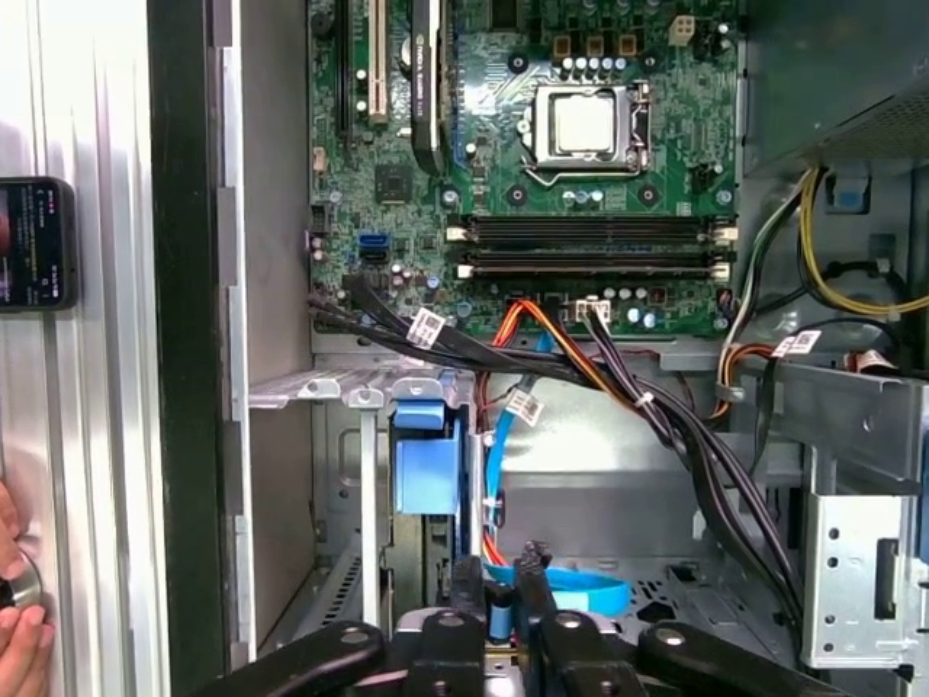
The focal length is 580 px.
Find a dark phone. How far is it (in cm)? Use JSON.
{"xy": [37, 244], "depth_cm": 34.2}
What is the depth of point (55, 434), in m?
0.364
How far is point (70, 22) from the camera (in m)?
0.348
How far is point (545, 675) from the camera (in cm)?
9.9
